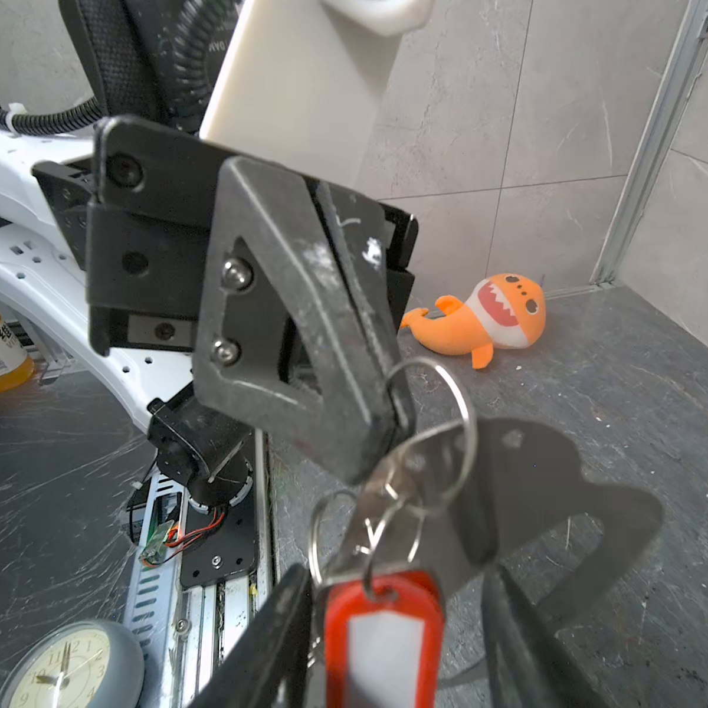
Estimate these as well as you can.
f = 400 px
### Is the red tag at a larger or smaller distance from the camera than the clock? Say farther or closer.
closer

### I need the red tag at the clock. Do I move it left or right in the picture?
left

